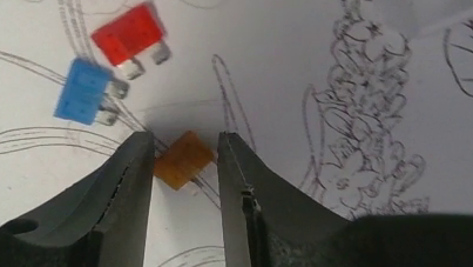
[INFO] the yellow fuse at <187, 157> width (real) (inches): 0.5
[INFO] Distance (the red blade fuse at <135, 33>, the yellow fuse at <187, 157>) (inches): 1.8
[INFO] measured depth of the yellow fuse at <187, 157> (inches): 6.0
[INFO] viewer distance to the blue fuse at <83, 101> (inches): 5.7
[INFO] object length the yellow fuse at <187, 157> (inches): 0.7
